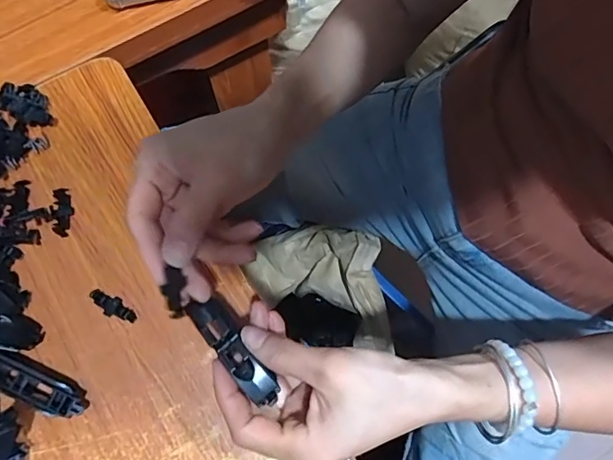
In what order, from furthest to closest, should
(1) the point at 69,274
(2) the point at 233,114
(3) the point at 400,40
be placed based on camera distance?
(3) the point at 400,40
(1) the point at 69,274
(2) the point at 233,114

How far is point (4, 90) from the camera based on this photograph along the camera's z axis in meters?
0.352

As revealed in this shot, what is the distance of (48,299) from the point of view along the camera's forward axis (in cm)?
32.8

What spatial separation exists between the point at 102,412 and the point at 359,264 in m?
0.336

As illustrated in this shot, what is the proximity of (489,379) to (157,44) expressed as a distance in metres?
0.369

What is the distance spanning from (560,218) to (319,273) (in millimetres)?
361

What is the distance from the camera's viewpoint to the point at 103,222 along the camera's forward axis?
34.0 centimetres

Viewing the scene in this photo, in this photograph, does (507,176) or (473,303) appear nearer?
(507,176)

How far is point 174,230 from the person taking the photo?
0.248 metres

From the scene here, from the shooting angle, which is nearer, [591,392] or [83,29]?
[591,392]

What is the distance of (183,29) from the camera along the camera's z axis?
1.349ft

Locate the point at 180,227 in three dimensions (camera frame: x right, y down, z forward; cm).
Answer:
(-6.7, -0.2, 24.9)

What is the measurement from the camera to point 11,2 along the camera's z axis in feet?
1.293

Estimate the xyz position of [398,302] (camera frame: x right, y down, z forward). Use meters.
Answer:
(0.125, 0.099, 0.637)

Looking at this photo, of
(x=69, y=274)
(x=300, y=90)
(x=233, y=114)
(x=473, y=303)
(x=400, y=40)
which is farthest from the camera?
(x=473, y=303)

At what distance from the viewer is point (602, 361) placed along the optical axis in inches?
11.82

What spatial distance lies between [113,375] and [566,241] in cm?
33.4

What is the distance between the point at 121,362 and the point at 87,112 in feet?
0.632

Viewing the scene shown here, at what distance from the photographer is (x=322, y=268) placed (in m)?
0.651

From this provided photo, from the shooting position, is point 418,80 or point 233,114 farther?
point 418,80

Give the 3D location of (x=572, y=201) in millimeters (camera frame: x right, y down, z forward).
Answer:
(189, -20, 333)

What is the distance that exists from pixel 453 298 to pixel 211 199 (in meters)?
0.317

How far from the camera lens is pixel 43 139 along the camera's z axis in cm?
35.7
